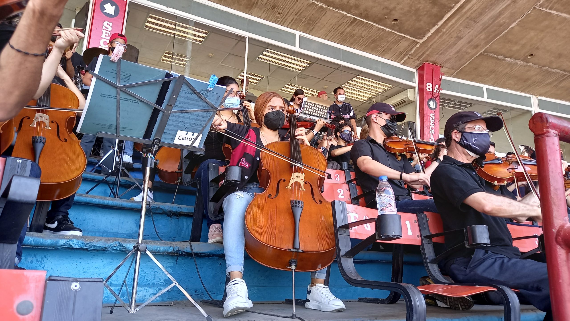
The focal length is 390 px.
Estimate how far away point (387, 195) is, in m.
1.912
